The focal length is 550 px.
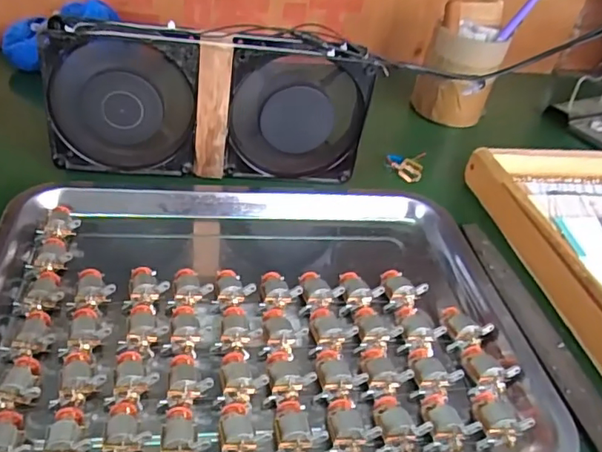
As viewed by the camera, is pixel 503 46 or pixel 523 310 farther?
pixel 503 46

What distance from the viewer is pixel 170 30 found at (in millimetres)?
433

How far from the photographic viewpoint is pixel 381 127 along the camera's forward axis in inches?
27.35

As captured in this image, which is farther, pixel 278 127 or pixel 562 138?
pixel 562 138

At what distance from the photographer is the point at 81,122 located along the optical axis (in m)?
0.452

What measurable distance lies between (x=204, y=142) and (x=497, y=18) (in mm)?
362

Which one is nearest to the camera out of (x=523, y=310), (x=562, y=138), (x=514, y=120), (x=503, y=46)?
(x=523, y=310)

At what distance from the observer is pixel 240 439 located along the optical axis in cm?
28.6

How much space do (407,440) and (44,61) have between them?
367 mm

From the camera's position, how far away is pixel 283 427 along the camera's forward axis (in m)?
0.297

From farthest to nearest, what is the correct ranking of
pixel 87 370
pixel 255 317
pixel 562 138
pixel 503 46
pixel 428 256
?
pixel 562 138
pixel 503 46
pixel 428 256
pixel 255 317
pixel 87 370

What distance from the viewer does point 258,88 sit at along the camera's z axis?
474 millimetres

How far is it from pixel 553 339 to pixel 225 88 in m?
0.305

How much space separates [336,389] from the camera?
1.055 feet

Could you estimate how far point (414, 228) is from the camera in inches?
18.61

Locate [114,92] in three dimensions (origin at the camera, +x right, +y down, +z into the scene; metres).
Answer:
(-0.151, -0.108, 0.438)

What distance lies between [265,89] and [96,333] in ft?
0.838

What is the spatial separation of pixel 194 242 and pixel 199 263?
23mm

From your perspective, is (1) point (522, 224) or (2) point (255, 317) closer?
(2) point (255, 317)

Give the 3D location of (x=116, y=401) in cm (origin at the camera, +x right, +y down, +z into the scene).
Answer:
(-10.1, 9.6, 29.8)

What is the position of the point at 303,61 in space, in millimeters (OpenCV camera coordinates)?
(2, -141, 470)

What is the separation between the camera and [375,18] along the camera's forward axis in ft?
2.339

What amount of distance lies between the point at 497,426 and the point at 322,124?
0.903 feet
